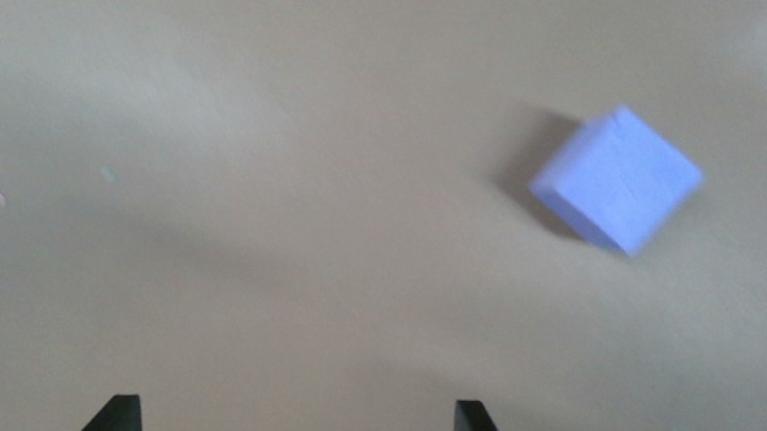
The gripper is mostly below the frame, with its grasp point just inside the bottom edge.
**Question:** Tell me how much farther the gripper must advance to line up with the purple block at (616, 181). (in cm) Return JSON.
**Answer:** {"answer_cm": 15.0}

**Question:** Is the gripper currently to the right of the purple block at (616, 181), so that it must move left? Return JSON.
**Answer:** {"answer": false}

